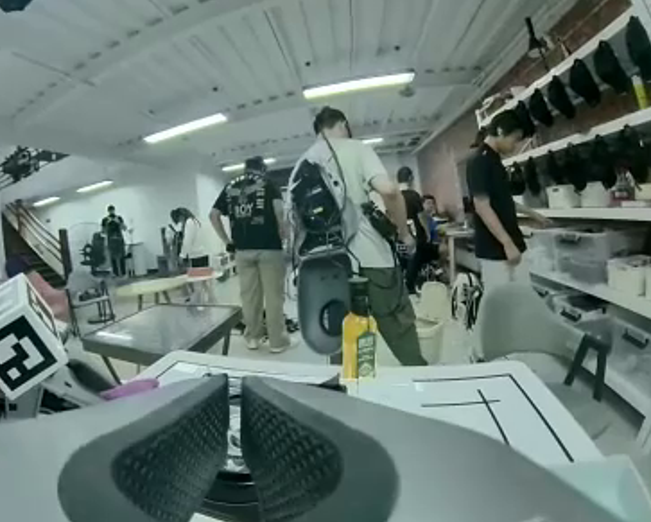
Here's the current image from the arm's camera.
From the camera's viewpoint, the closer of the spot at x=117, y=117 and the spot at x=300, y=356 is the spot at x=300, y=356.
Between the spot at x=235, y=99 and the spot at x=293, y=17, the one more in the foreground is the spot at x=293, y=17.
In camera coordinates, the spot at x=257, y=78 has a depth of 2.84 m.
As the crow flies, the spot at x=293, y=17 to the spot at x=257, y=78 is 1.10 m.
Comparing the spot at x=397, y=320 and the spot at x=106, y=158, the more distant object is the spot at x=106, y=158.
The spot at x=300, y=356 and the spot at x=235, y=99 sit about 3.38 m from each other.
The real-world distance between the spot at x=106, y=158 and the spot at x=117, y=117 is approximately 0.95 m.
